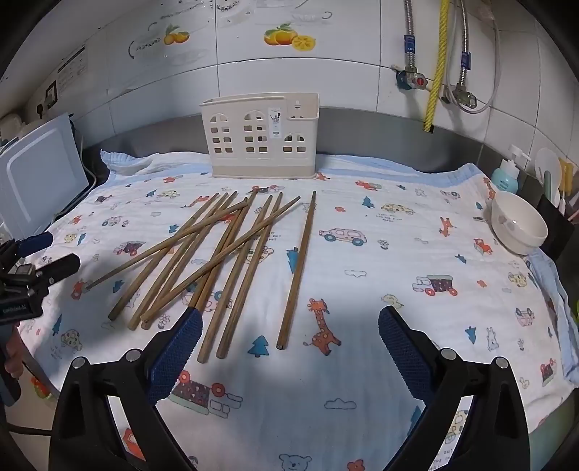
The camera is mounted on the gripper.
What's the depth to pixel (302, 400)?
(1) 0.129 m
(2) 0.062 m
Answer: 1
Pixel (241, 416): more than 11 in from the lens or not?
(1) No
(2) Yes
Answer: 1
